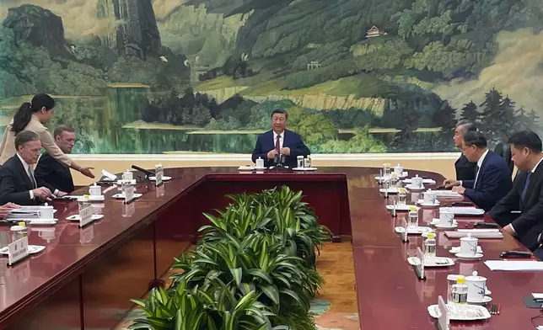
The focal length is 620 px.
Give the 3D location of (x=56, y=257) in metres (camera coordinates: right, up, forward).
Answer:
(-1.02, -0.44, 2.94)

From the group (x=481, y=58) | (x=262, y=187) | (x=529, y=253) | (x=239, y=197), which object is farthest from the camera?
(x=481, y=58)

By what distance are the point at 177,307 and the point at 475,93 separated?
669 cm

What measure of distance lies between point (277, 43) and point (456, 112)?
8.29ft

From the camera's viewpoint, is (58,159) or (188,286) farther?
(58,159)

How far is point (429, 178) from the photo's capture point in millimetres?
5809

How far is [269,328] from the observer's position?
7.77ft

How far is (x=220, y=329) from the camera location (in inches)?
90.4

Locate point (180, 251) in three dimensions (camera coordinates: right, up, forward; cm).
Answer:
(-82, -78, 557)

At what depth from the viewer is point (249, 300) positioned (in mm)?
2434

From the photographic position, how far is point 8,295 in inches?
93.7

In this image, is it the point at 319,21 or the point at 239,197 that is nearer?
the point at 239,197

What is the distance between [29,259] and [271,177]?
3451mm

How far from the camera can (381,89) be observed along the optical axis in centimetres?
819

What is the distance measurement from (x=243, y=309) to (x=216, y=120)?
6.21m

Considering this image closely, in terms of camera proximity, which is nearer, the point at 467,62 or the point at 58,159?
the point at 58,159

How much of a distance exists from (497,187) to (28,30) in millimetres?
6491

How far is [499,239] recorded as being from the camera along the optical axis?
3.21m

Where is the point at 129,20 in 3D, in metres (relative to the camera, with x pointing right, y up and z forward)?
(-1.92, 1.96, 8.39)

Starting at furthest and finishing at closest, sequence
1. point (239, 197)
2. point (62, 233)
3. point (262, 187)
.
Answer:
point (262, 187) → point (239, 197) → point (62, 233)

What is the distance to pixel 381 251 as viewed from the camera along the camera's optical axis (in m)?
3.00

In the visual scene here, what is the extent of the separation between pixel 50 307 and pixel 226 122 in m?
5.74

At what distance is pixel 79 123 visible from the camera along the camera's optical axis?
8.54 m
